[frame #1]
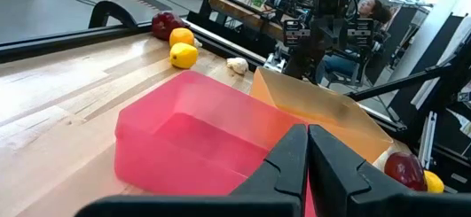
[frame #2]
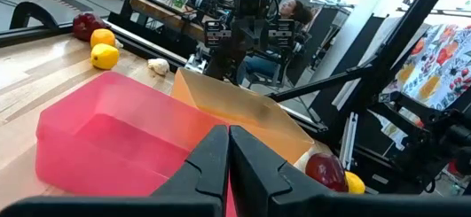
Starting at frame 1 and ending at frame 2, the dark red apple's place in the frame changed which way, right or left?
left
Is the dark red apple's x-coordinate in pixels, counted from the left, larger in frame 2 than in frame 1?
no
